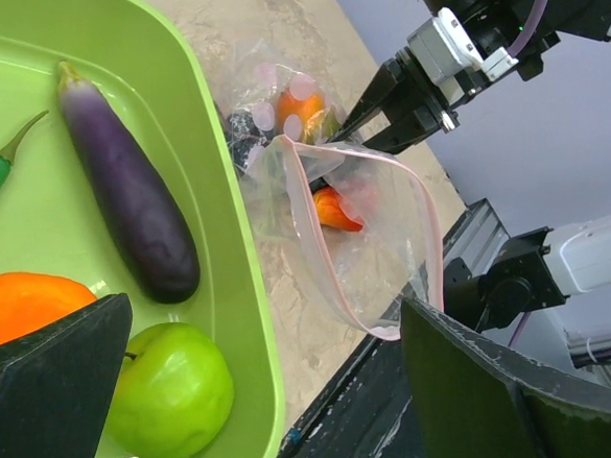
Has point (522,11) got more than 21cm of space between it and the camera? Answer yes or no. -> Yes.
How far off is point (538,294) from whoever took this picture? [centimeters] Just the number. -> 46.4
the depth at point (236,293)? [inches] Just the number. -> 12.2
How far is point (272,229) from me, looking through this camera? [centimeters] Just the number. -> 29.4
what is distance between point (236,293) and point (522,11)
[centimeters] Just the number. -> 31.7
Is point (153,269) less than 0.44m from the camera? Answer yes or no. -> Yes.
